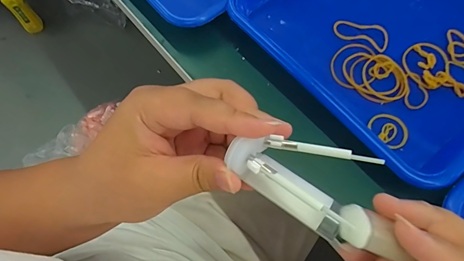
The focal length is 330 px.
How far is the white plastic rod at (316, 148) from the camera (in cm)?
18.7
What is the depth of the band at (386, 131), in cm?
28.0
